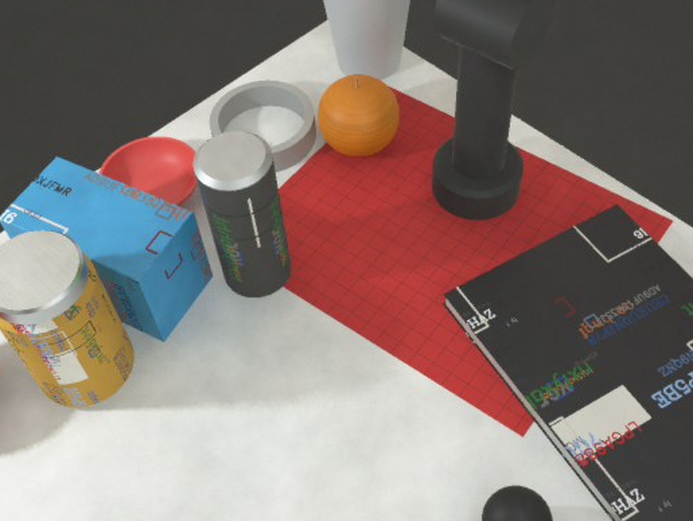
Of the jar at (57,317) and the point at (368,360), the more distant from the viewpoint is the point at (368,360).
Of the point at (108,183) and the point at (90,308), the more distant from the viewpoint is the point at (108,183).
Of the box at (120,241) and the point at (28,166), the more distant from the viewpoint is the point at (28,166).
